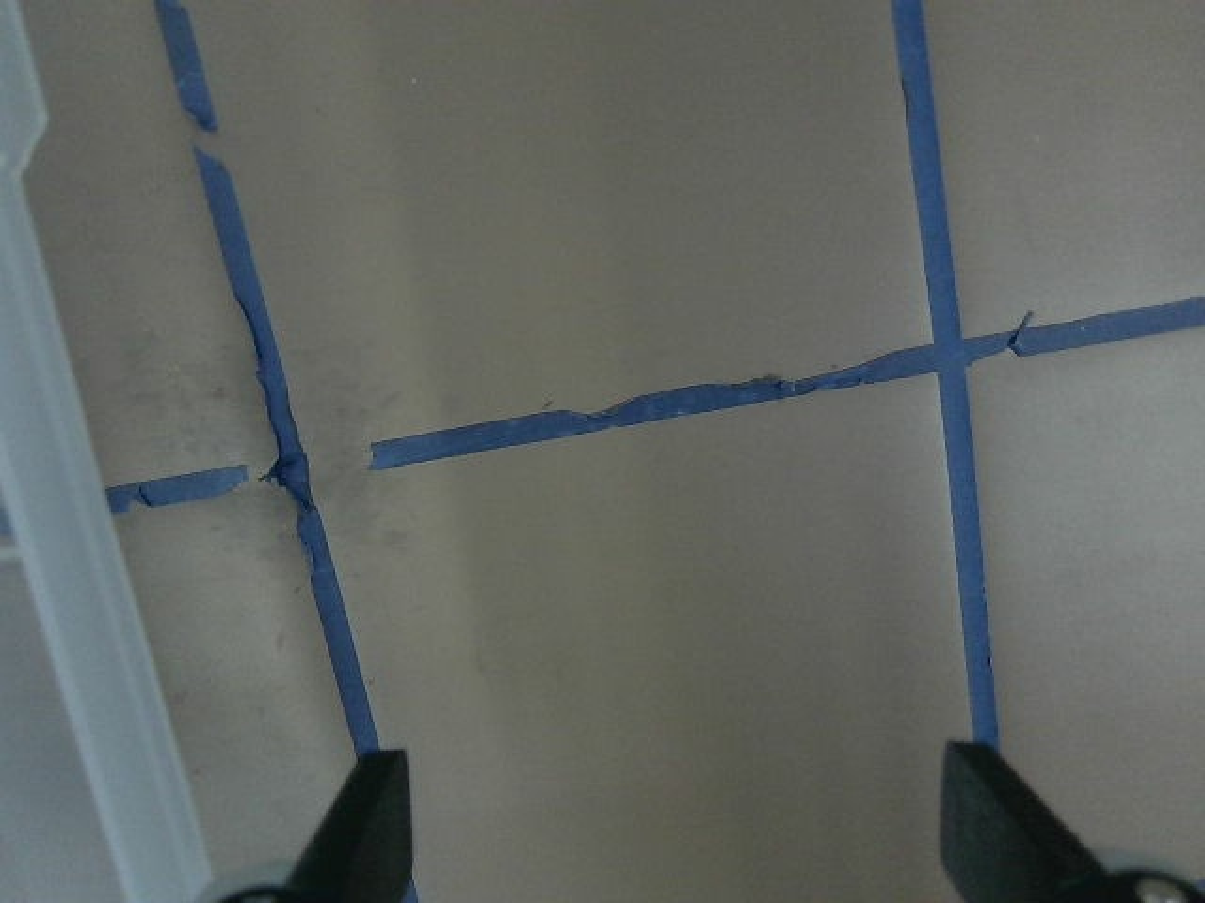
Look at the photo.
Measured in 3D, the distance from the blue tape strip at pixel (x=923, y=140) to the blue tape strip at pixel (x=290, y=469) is 9.8 in.
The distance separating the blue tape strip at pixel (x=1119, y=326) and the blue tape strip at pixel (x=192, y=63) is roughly 13.0 in.
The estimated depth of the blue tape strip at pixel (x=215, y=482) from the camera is 12.5 in.
